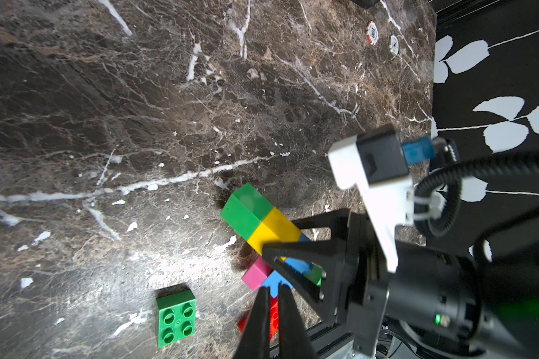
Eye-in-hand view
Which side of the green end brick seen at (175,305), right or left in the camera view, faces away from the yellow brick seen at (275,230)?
left

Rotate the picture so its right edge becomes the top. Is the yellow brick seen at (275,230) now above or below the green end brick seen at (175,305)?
above

